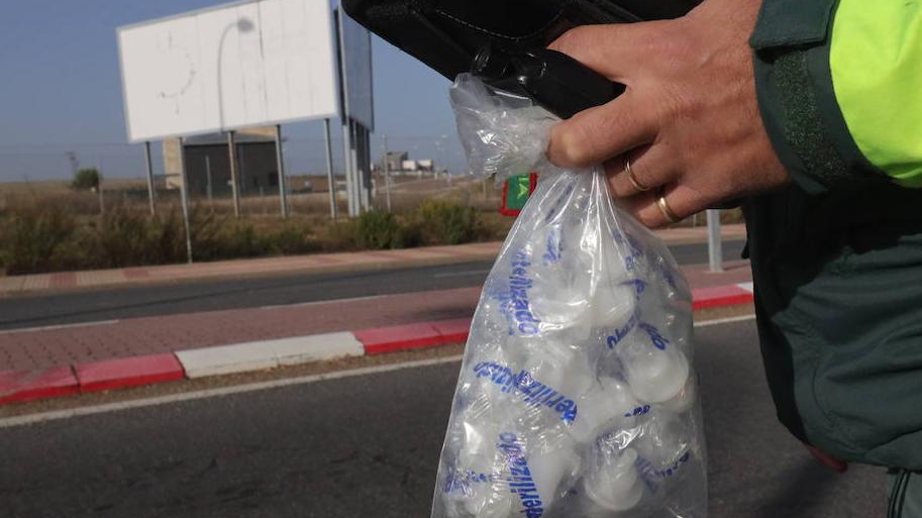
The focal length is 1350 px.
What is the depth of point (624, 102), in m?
0.543
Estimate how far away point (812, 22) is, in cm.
50.1
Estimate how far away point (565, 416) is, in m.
0.582
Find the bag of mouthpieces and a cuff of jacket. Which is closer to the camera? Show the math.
Bag of mouthpieces: pixel (566, 354), depth ~ 58.8 cm
Cuff of jacket: pixel (804, 81), depth ~ 50.5 cm
Compare the depths: 50.5 < 58.8
Closer: cuff of jacket
